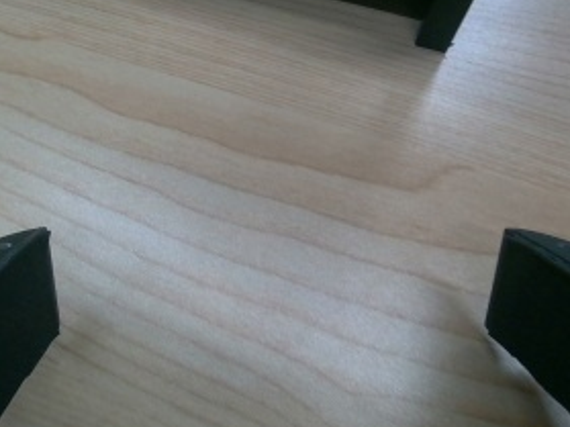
camera range to the point at column 150, row 160 (centimeters): 11.8
further back: the point at column 276, row 52 or the point at column 103, row 225: point at column 276, row 52
depth at the point at column 123, row 97 (centimeters): 12.8
range to the point at column 442, row 182 (centimeters): 12.2
more remote of the point at column 448, row 182 and the point at column 521, row 417: point at column 448, row 182
